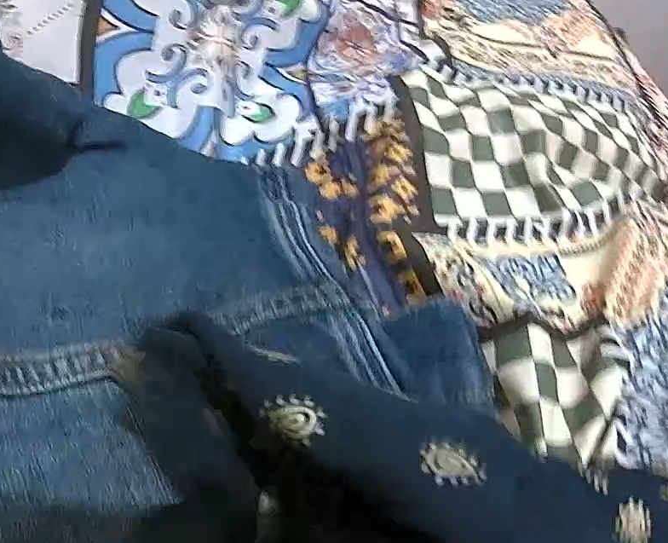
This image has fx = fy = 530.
Question: Estimate depth: the surface at (248,190).
Answer: 222 millimeters

Question: I'd like the distance from the camera to the surface at (168,20).
Answer: 226 millimeters

Question: Camera distance of the surface at (651,106)?
Answer: 439 millimeters

